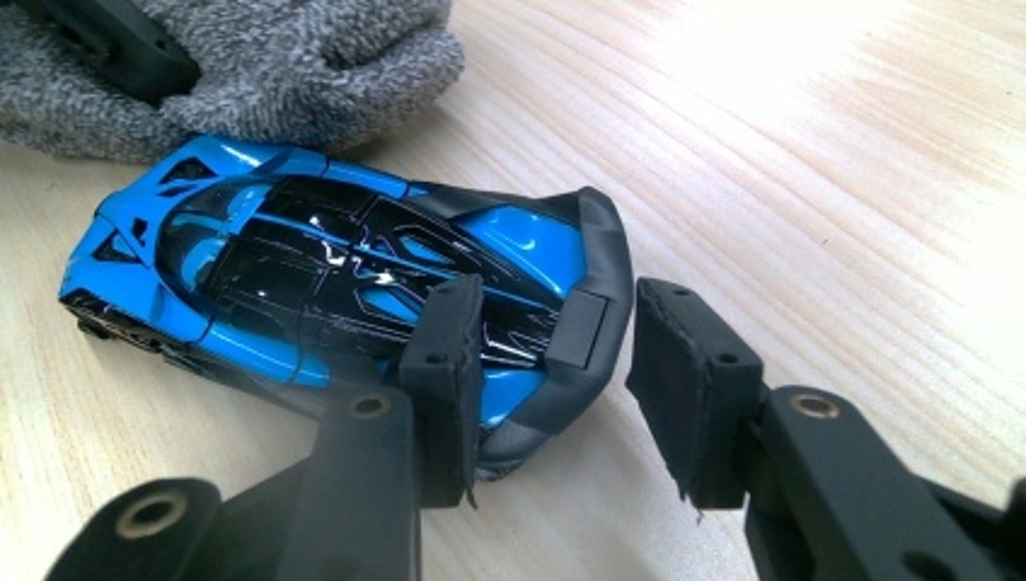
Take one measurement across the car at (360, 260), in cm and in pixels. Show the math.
True size ≈ 5.5 cm
Edge pixels: (307, 413), (390, 175)
Size in pixels = √((390 − 307)² + (413 − 175)²) = 252 px
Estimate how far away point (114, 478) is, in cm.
12.5
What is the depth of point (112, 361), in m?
0.142
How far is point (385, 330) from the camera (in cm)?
9.5
